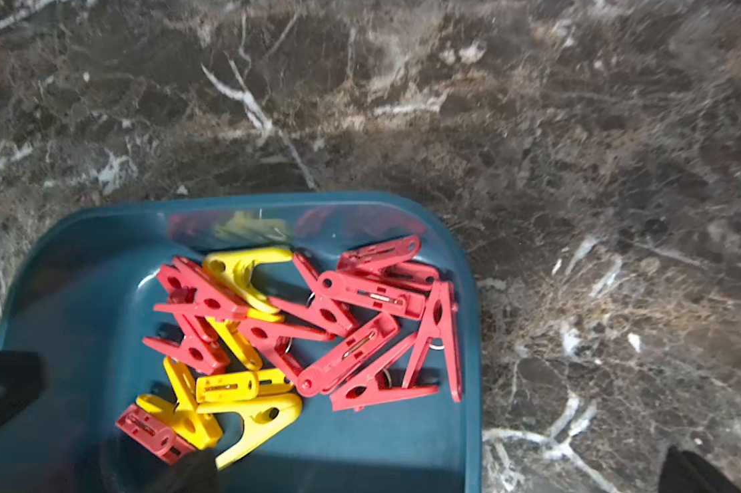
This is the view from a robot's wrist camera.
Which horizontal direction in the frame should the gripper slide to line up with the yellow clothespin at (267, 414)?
left
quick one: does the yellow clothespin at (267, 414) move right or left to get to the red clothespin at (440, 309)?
right
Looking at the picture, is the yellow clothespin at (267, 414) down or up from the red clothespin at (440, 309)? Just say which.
down
